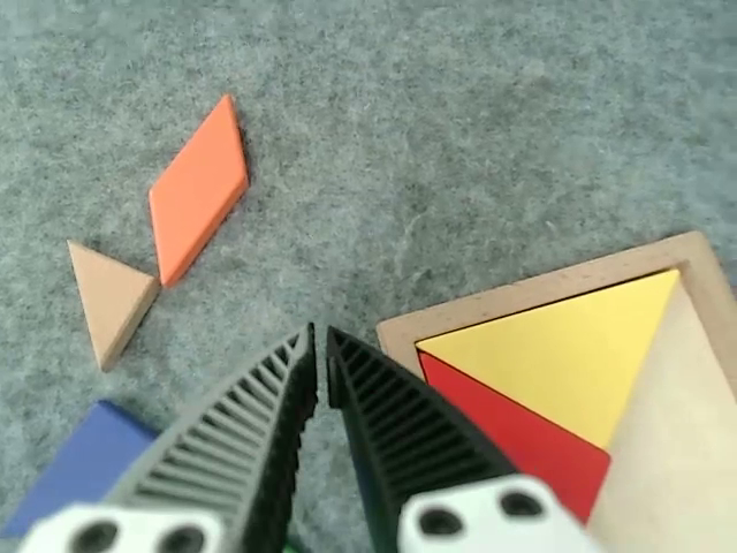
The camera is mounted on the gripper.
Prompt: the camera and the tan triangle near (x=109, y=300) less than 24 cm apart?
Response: Yes

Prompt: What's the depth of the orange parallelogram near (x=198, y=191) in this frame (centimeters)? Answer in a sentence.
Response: It's roughly 18.0 cm from the lens.

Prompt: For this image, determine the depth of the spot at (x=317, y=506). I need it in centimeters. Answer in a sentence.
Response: The spot at (x=317, y=506) sits about 16.0 cm away.

